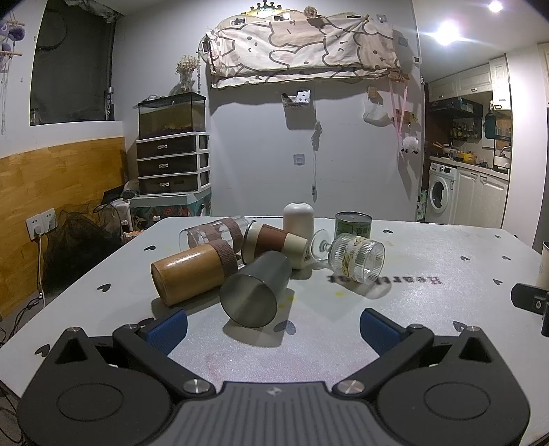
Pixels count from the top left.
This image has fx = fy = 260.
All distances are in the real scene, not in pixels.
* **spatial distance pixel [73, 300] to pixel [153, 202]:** 82.3cm
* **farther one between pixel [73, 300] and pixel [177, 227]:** Pixel [177, 227]
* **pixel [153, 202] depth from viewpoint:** 110.7cm
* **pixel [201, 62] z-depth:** 115.4cm
